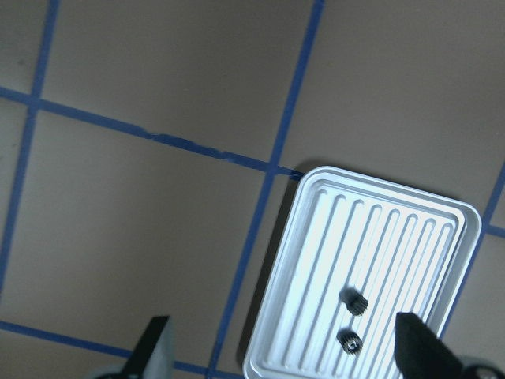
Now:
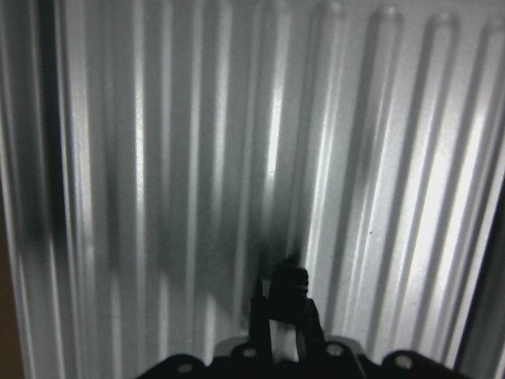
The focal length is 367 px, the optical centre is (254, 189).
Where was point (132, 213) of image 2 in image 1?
[315, 264]
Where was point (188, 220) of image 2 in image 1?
[334, 270]
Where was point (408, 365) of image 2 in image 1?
on the gripper
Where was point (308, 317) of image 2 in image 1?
on the gripper
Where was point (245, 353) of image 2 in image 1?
on the gripper
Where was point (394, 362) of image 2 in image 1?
on the gripper
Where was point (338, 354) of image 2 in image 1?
on the gripper
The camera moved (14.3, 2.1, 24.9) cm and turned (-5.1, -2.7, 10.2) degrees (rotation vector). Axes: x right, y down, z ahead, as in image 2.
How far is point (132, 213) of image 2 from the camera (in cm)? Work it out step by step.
Same point in image 1: (315, 264)
Lens distortion: small
Without the rotation = (315, 264) rotated by (5.1, 2.7, -10.2) degrees = (341, 218)
Disparity in x = 341 - 132 = 209 px
Pixels from centre = 341 - 254 = 87 px
Depth = (focal length * move right - pixels from centre * move ahead) / disparity = (367 * 14.3 - 87 * 24.9) / 209 = (5248.1 - 2166.3) / 209 = 3081.8 / 209 = 14.7 cm
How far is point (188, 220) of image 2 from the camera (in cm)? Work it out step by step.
Same point in image 1: (334, 270)
Lens distortion: small
Without the rotation = (334, 270) rotated by (5.1, 2.7, -10.2) degrees = (361, 220)
Disparity in x = 361 - 188 = 173 px
Pixels from centre = 361 - 254 = 107 px
Depth = (focal length * move right - pixels from centre * move ahead) / disparity = (367 * 14.3 - 107 * 24.9) / 173 = (5248.1 - 2664.3) / 173 = 2583.8 / 173 = 14.9 cm
